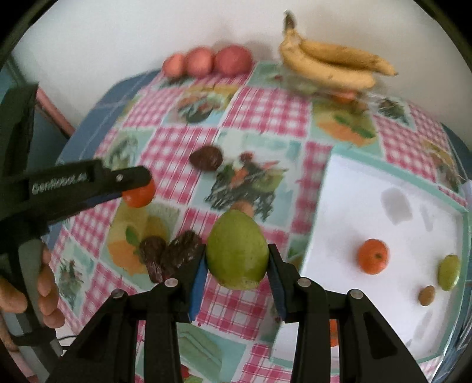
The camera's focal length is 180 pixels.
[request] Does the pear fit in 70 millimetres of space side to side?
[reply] Yes.
